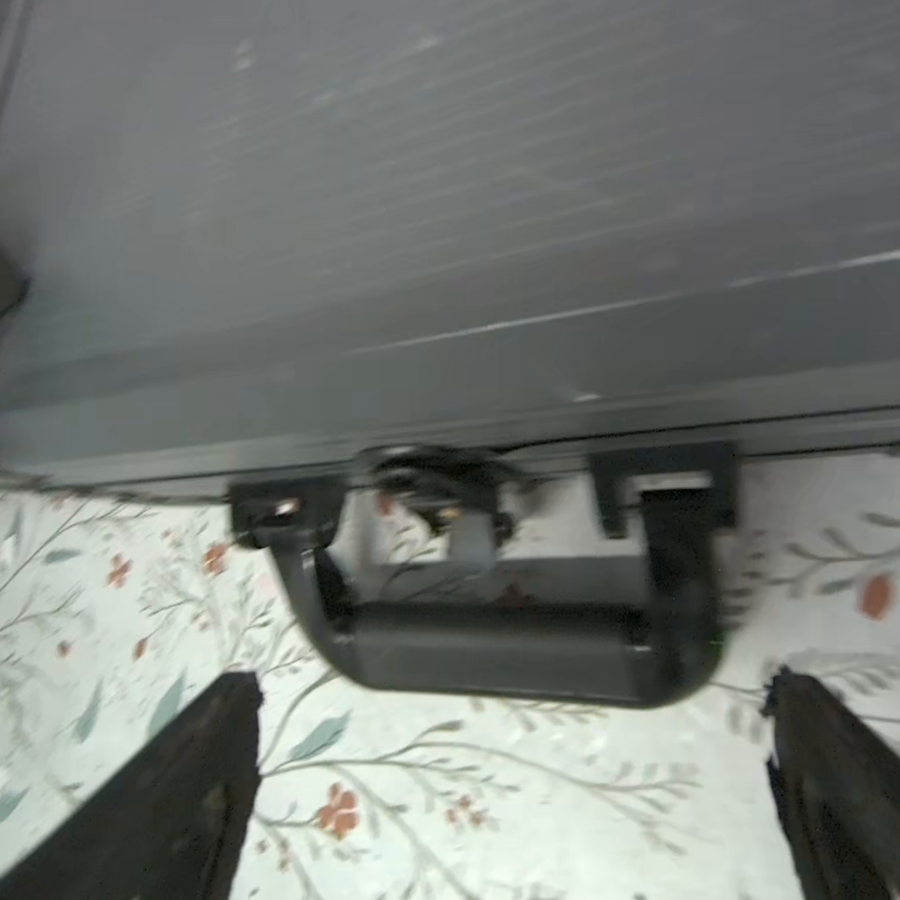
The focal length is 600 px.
[request] Give me the range from the camera to the black handle at [627, 655]. No need to be exact. Answer in a sentence.
[reply] As far as I can tell, the black handle at [627, 655] is 0.16 m from the camera.
[request] Compared with the jaws, is the black handle at [627, 655] on the left or the right? Answer in a sentence.
[reply] Relative to the end effector, the black handle at [627, 655] falls on the right.
